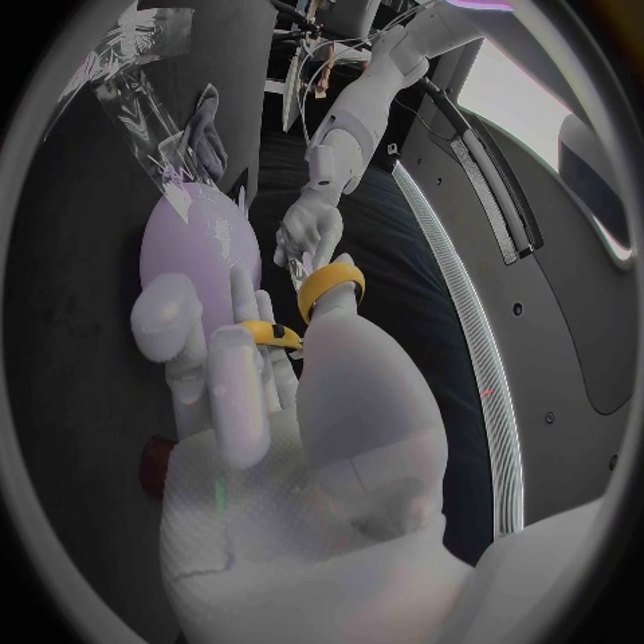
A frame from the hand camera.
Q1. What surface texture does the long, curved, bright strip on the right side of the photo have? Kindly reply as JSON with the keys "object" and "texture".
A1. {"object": "long curved bright strip", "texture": "ribbed with fine parallel lines"}

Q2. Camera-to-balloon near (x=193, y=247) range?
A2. The depth is 14 cm.

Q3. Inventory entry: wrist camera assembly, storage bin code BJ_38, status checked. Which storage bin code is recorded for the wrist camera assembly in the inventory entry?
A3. The recorded storage bin code is BJ_38.

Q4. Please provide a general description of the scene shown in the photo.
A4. A pale robotic hand with yellow bands on its digits fills the foreground, beside a smooth, rounded lilac object and some clear, crinkled plastic film. A second white robotic arm and hand reaches in from the top of the view. Dark surfaces surround them, with a bright ribbed strip and a dark panel on the right.

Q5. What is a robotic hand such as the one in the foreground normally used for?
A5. Grasping and handling objects.

